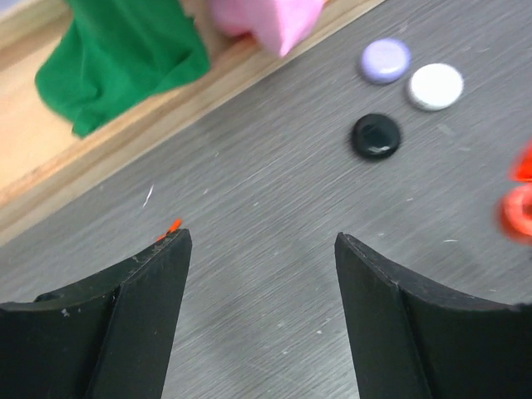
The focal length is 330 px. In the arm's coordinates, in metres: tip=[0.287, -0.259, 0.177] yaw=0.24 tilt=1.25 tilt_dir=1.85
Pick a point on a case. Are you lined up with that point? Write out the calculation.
Case: pixel (519, 208)
Spot straight below the gripper: (280, 282)
Error right in the image ~ 0.096 m
Error up in the image ~ 0.002 m
Image right, in the arm's axes = (cos(yaw), sin(yaw)) = (cos(0.24), sin(0.24)) = (0.971, 0.238)
Image up, in the arm's axes = (-sin(yaw), cos(yaw)) = (-0.238, 0.971)
Move = error right * image right + error up * image up = 0.096 * (0.971, 0.238) + 0.002 * (-0.238, 0.971) = (0.093, 0.025) m
Goal = tip + move = (0.287, -0.259) + (0.093, 0.025) = (0.380, -0.234) m
Distance to move = sqrt(0.093**2 + 0.025**2) = 0.096 m
Lined up (within 0.02 m)? 0.096 >= 0.02, so no
